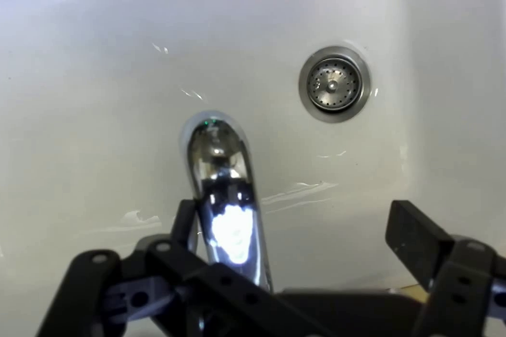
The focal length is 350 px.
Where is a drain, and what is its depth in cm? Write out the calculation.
Position in the image: (335, 78)
Opposite edges: (334, 46), (334, 122)
Size in the image = 122 − 46 = 76 px
Actual size ≈ 10.9 cm
Distance = focal length × actual size / size in the image = 350 × 10.9 / 76 = 50.2 cm
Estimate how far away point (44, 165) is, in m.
0.488
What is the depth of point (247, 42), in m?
0.497
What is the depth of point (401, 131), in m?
0.534
